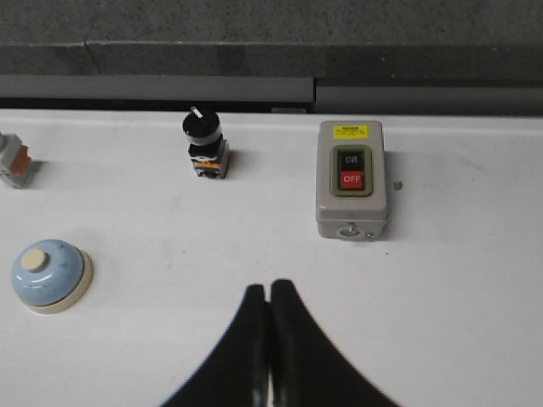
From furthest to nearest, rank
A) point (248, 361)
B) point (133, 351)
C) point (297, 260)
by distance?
point (297, 260) > point (133, 351) > point (248, 361)

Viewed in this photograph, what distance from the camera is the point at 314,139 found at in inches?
18.76

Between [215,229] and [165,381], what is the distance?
0.443ft

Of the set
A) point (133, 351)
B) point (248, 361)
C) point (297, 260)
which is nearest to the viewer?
point (248, 361)

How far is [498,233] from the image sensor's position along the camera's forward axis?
402 mm

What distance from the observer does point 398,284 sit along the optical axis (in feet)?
1.256

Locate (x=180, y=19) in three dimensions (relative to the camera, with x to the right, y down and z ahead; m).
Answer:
(-0.090, -0.183, 0.452)

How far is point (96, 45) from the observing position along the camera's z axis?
17.47 inches

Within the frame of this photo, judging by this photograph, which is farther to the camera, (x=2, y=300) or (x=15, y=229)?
(x=15, y=229)

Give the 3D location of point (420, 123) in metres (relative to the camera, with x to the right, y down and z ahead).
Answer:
(0.155, -0.084, 0.478)

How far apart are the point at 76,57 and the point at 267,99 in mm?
198

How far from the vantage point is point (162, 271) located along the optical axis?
40.6 centimetres

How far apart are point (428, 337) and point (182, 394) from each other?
32.7 cm

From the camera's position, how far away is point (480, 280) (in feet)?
1.246

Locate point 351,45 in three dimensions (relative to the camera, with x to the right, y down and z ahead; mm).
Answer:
(72, -142, 412)

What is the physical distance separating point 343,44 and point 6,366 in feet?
1.287

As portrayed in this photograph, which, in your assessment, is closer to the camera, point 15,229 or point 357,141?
point 357,141

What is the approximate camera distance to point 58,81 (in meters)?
0.499

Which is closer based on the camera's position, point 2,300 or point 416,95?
point 2,300

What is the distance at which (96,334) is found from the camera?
1.243 ft

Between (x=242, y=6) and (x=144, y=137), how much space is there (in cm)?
17.1

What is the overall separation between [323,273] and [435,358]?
106 mm

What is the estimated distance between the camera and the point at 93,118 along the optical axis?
0.520m
